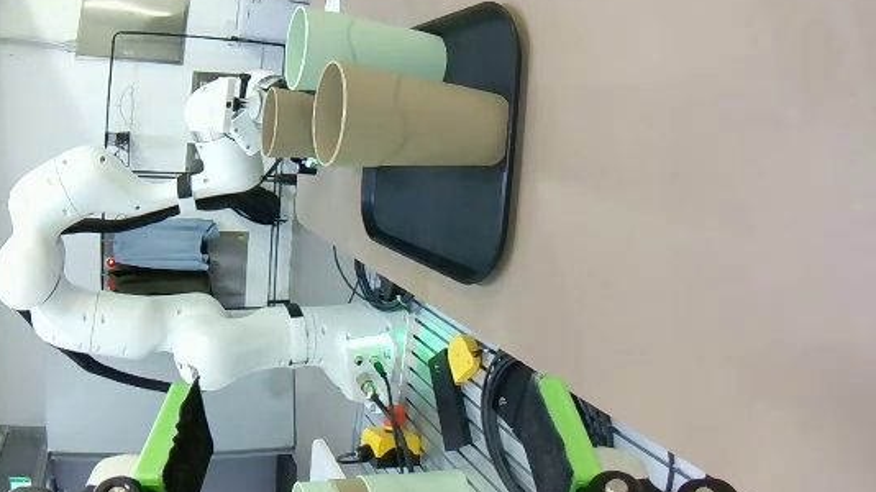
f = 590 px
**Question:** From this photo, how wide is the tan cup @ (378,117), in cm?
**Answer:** 7.0cm

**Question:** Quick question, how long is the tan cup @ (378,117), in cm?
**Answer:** 16.7cm

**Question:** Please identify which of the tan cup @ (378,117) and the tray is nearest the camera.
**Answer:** the tan cup

